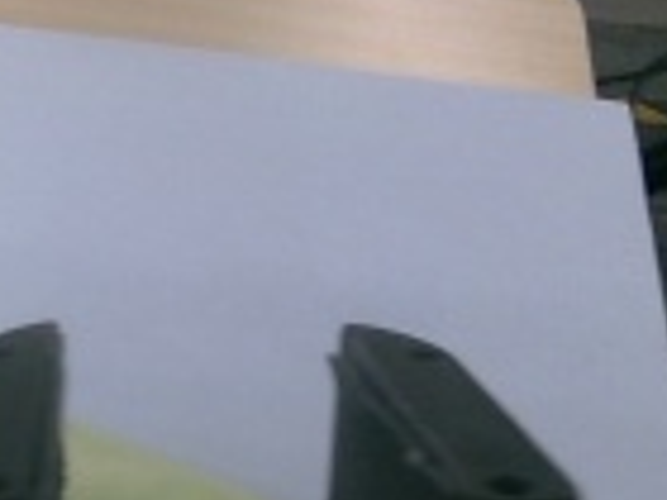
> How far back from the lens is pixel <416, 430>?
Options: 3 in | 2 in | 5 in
3 in
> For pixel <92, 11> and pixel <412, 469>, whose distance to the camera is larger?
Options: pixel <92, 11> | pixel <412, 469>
pixel <92, 11>
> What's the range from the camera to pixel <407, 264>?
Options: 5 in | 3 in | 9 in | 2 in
9 in
